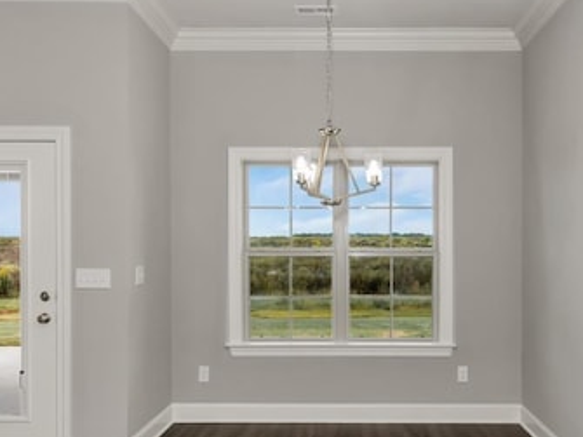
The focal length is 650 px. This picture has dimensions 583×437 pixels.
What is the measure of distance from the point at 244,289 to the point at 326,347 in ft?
2.60

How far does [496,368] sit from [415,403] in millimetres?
698

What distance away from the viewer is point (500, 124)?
4.99 meters

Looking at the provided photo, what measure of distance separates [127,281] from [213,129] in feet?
4.91

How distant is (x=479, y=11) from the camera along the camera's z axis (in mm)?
4569

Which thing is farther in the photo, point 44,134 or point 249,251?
point 249,251

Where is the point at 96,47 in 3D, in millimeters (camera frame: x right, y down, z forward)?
(-1202, -1057, 4316)

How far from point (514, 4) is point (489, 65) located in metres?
0.65

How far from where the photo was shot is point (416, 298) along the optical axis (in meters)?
5.11

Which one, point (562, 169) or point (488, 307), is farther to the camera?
point (488, 307)

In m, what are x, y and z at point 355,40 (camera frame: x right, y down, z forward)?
(0.51, -1.35, 5.06)

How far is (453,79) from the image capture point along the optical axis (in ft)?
16.5

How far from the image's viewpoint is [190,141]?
522 centimetres

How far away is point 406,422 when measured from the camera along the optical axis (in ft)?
16.1

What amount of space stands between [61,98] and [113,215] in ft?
2.60

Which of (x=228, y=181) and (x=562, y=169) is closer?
(x=562, y=169)

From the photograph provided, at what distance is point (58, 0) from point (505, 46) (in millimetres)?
3159

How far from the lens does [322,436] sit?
15.2ft

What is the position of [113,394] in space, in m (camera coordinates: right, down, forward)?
(-1.11, 1.12, 4.19)

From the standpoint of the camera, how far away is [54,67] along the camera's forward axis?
4.35 metres

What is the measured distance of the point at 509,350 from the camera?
489 cm
